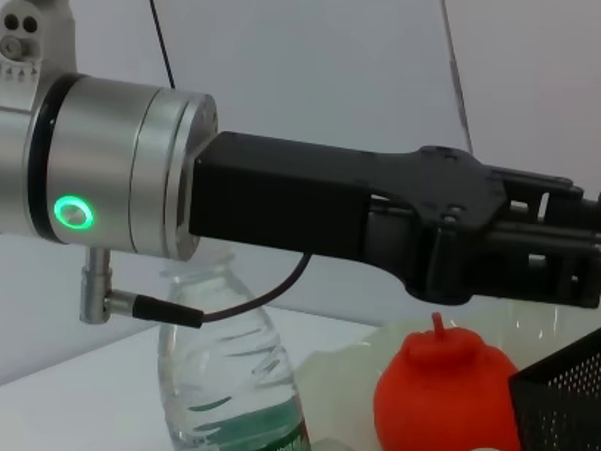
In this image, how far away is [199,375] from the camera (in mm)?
370

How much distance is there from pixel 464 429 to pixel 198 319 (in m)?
0.173

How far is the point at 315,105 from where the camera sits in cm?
74.6

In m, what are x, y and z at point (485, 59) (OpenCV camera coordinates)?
(0.119, -0.107, 0.583)

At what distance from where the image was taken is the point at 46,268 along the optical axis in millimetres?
874

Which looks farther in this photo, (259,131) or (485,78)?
(259,131)

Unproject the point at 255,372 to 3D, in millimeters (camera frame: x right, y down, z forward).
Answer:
(-19, 62, 374)

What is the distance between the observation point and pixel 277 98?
78.9cm

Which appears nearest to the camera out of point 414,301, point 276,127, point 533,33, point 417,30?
point 533,33

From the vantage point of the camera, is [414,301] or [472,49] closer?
[472,49]

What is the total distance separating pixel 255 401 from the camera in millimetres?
373

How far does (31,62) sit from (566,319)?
371mm

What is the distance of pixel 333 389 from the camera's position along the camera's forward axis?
0.531 metres

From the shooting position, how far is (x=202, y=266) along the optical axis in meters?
0.371

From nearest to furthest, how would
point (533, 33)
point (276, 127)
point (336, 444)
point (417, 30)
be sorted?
point (336, 444) < point (533, 33) < point (417, 30) < point (276, 127)

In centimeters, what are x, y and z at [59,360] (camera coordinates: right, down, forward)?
(-24.0, 13.4, 88.3)

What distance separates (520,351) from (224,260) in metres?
0.251

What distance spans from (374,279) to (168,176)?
0.485 meters

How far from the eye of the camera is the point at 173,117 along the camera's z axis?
28.6 centimetres

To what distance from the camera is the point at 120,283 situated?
914 mm

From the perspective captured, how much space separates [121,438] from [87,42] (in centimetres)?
42.2

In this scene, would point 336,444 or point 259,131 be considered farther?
point 259,131

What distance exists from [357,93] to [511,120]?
153 mm
